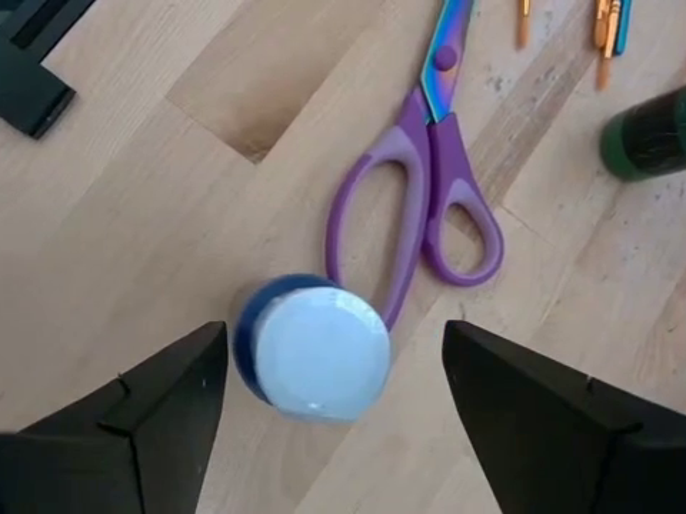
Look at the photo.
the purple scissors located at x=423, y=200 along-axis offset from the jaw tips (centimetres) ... 9.1
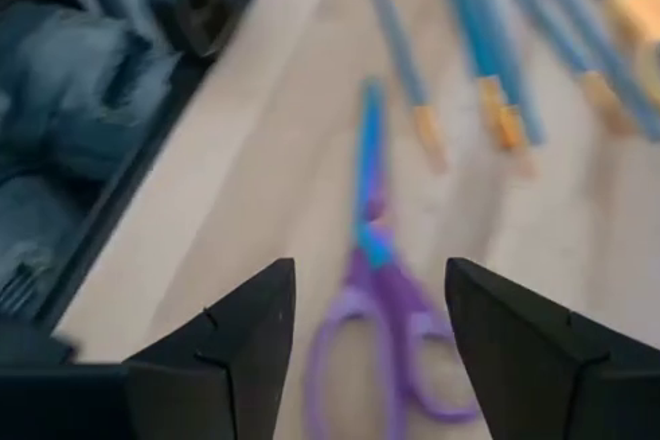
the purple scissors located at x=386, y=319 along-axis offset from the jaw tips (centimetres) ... 6.2
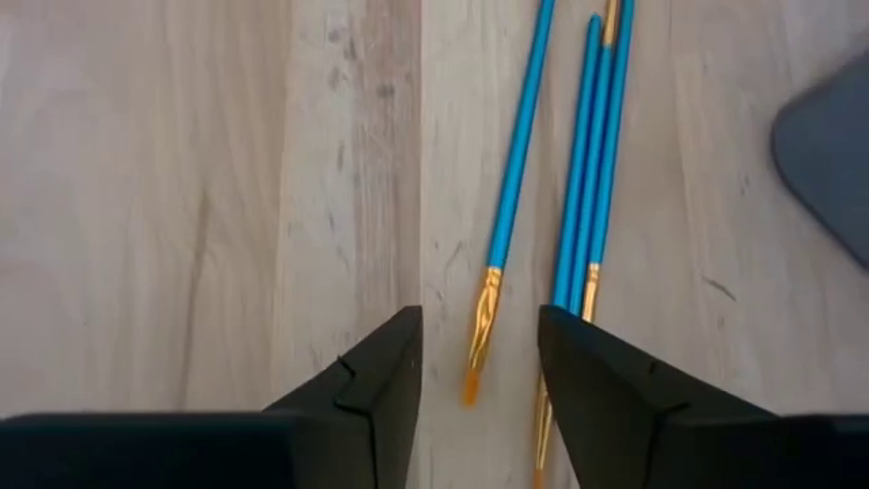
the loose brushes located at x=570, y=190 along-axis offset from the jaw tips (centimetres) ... 4.5
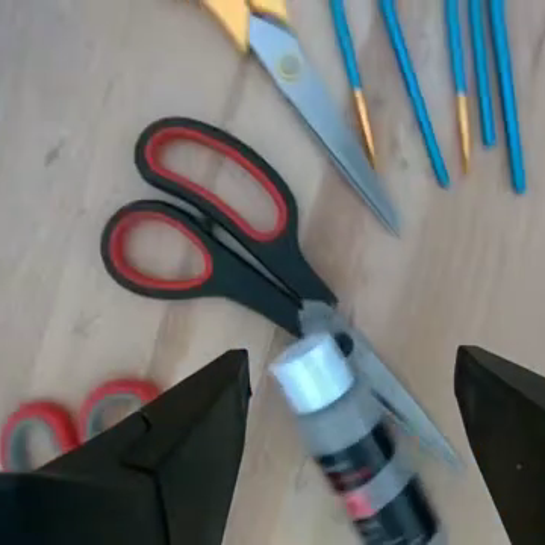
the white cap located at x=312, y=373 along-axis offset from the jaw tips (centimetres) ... 6.3
